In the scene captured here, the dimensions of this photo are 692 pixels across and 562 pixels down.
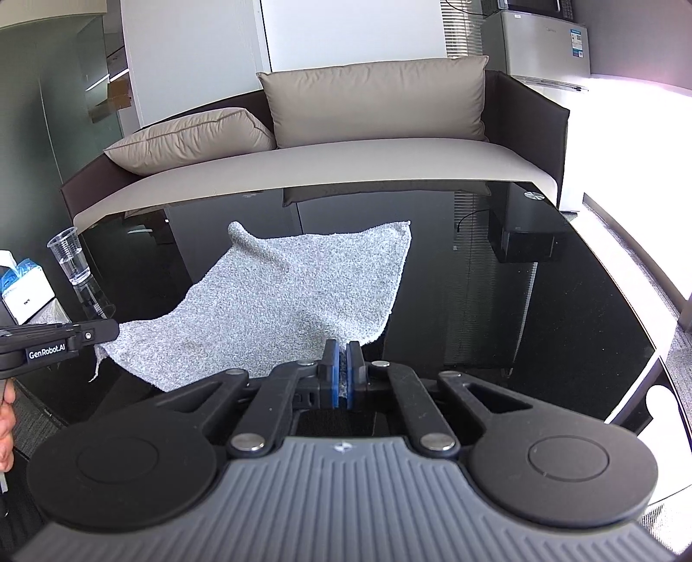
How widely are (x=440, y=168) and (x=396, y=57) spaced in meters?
0.92

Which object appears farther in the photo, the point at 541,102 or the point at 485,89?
the point at 485,89

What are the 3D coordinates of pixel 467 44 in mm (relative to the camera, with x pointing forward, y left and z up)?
(1437, -732, 1350)

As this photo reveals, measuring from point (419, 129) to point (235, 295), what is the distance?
1.12 m

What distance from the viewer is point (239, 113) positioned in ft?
3.86

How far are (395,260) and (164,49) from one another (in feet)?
6.87

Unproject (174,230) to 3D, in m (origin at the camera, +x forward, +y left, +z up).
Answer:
(0.584, 0.343, 0.088)

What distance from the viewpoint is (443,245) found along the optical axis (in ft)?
1.26

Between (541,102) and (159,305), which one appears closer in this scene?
(159,305)

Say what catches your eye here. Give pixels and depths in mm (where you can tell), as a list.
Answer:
- sofa (346, 160): 963 mm
- black glass table (541, 329)

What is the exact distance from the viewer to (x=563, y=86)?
1.05m

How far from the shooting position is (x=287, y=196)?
0.62 m

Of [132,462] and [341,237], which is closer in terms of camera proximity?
[132,462]

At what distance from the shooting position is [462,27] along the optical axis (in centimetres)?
137.9

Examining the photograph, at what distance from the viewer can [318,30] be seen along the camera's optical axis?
128.8 cm

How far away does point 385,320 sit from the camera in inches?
10.89

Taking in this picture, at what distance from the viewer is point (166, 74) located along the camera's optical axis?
149.8 cm

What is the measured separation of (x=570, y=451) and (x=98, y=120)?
166.79 inches
